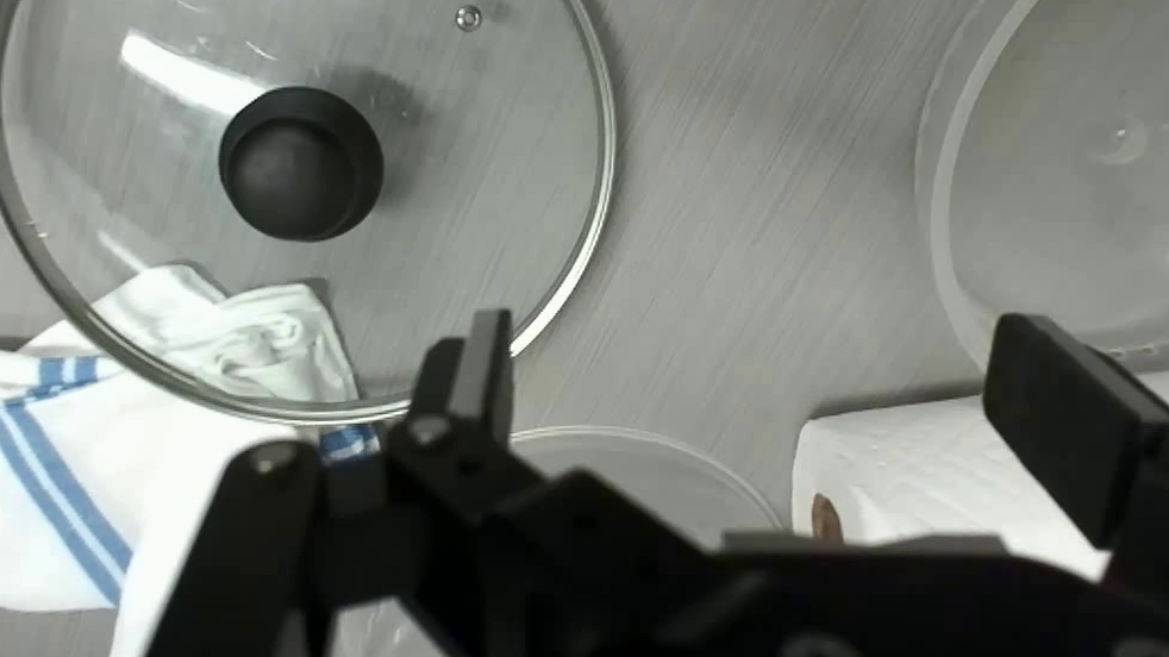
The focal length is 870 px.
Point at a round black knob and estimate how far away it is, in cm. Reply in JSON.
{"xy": [299, 156], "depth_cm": 29.5}
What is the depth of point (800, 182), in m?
0.377
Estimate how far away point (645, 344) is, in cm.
40.6
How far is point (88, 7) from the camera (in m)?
0.329
